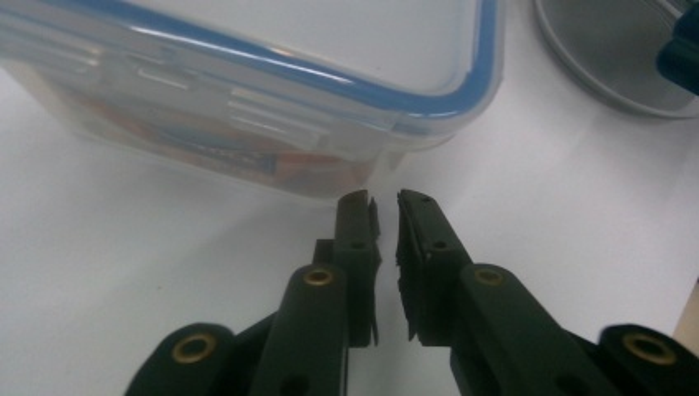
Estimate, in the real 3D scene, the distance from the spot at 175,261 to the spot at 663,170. About 0.224 metres.
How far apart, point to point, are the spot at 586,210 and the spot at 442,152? About 0.070 metres.
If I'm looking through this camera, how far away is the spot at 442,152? About 0.151 metres.
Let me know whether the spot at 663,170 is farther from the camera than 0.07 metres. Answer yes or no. Yes.
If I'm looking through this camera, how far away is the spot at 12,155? About 0.114 metres.
